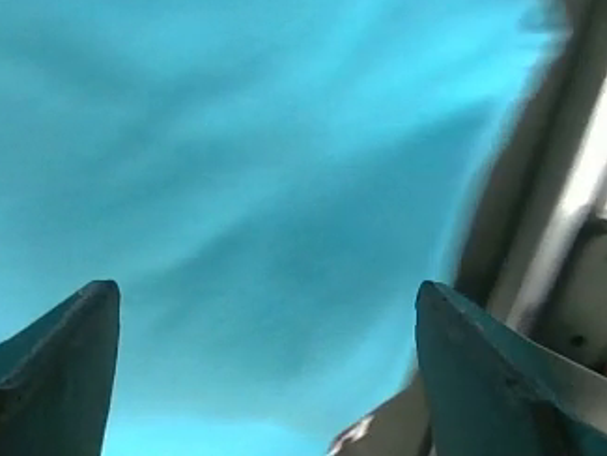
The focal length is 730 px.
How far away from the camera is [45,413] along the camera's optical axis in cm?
10.2

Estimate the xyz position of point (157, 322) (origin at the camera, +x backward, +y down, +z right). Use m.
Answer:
(-0.210, 0.027, -0.042)

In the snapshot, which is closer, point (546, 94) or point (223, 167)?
point (223, 167)

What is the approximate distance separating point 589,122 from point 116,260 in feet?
0.576

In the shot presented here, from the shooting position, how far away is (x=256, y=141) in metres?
0.201

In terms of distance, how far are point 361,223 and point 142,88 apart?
0.229ft

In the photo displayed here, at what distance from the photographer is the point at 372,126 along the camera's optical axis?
0.661 feet

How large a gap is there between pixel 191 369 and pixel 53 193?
6.4 cm

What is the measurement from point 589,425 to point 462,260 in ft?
0.761

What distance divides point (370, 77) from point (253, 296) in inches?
2.71

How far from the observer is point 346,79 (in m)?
0.198

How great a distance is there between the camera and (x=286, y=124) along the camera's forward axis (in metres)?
0.201

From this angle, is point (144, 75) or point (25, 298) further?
point (25, 298)

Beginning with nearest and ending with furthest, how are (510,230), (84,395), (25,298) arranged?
(84,395), (25,298), (510,230)

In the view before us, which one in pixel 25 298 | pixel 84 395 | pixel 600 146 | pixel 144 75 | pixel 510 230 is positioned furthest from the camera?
pixel 510 230

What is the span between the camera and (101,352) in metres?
0.135

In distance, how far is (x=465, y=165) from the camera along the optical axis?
0.201 metres

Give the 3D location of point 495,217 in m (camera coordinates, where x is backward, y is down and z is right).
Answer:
(-0.302, -0.004, 0.078)

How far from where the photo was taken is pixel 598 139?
27.1 cm

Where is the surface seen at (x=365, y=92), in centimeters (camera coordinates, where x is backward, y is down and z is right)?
(-19.9, -3.7, 1.7)

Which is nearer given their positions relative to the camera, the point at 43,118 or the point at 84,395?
the point at 84,395

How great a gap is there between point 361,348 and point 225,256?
4.6 centimetres

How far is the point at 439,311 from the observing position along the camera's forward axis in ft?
0.445
